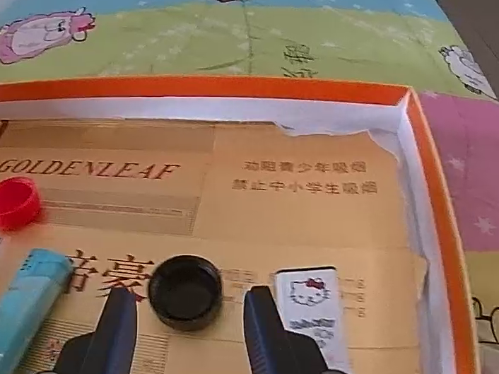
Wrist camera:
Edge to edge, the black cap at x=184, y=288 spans 29 mm.
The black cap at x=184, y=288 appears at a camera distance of 172 mm.
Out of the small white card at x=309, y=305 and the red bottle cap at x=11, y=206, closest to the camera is the small white card.
